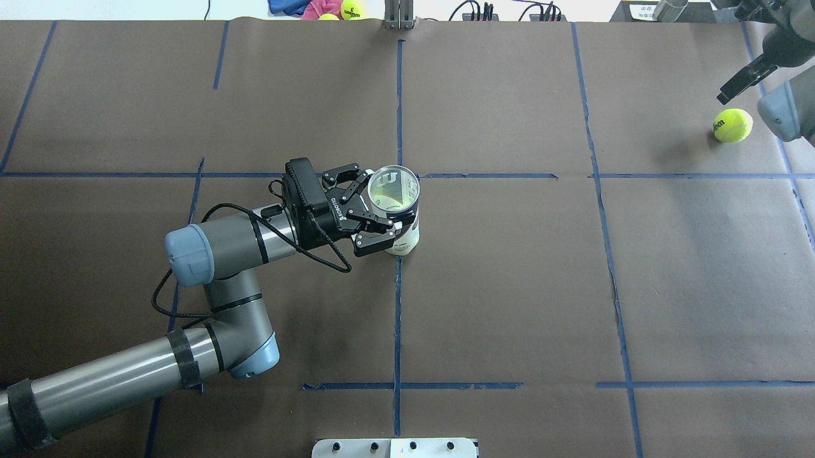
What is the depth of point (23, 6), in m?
1.169
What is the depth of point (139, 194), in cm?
88.0
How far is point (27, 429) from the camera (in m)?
0.496
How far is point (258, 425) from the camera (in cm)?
73.3
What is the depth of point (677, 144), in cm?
93.2
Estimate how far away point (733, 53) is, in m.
1.019
